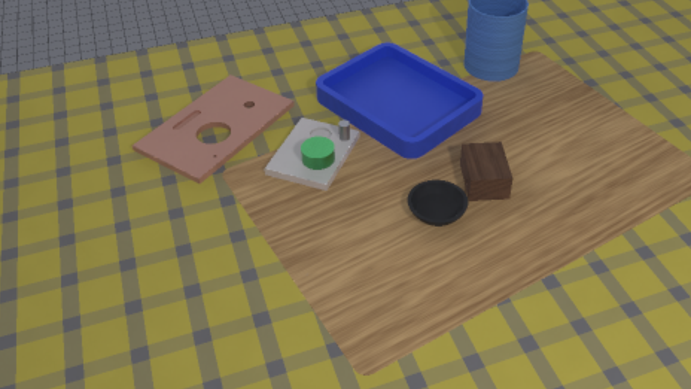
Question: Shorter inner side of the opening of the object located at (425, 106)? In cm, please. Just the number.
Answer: 12.4

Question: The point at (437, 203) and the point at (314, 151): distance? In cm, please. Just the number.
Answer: 15.2

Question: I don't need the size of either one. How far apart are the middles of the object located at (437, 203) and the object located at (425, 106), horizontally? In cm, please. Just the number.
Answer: 19.5

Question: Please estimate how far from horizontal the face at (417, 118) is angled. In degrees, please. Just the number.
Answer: 0

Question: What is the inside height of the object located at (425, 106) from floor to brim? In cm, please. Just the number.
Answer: 1.8

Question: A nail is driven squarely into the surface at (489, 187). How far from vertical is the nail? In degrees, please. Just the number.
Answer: 88

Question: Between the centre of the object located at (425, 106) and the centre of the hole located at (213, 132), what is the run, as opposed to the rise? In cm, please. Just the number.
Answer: 23.6

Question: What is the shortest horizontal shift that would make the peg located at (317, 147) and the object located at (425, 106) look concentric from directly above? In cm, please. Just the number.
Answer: 15.1

